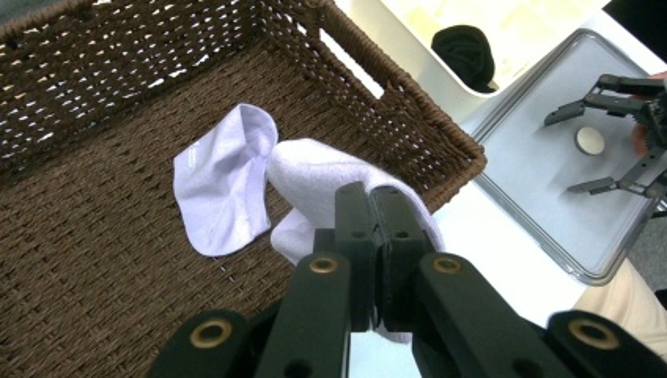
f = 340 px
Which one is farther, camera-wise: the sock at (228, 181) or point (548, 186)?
Point (548, 186) is the farther one.

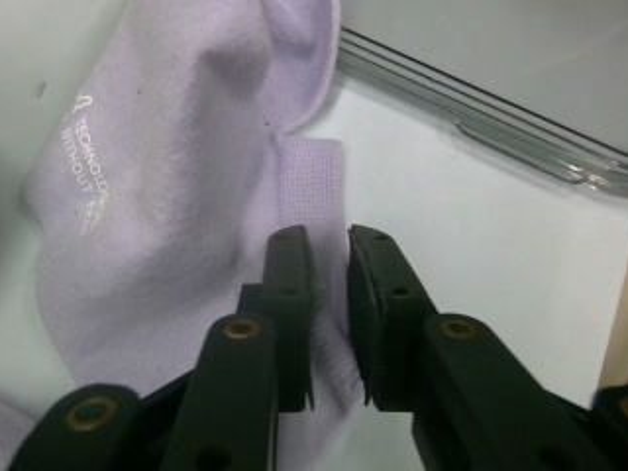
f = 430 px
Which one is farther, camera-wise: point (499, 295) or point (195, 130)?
Point (499, 295) is the farther one.

